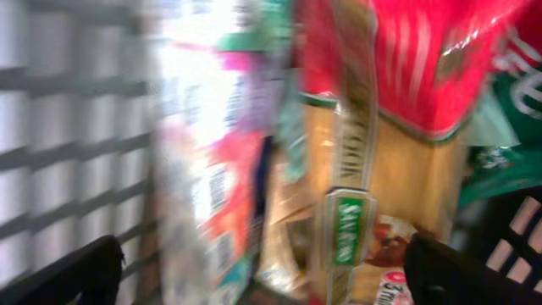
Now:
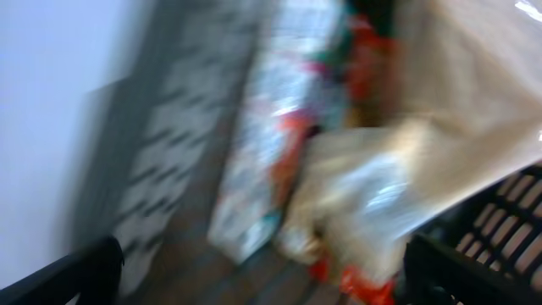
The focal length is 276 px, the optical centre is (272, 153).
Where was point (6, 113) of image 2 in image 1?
out of view
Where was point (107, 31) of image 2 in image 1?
out of view
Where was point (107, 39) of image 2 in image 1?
out of view
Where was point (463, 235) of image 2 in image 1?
[496, 244]
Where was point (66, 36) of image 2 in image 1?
out of view
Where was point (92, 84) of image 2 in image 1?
out of view
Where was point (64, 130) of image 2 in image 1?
out of view
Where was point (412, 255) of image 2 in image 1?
on the gripper
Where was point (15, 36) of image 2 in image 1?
out of view
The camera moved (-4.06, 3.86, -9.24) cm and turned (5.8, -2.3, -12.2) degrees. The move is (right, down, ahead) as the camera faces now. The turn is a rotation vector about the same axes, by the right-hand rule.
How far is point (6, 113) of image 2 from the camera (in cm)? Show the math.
Same point in image 1: out of view, so can't triangulate
Depth ≈ 25.3 cm
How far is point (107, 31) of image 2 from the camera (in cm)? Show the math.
Same point in image 1: out of view, so can't triangulate
Depth ≈ 26.2 cm
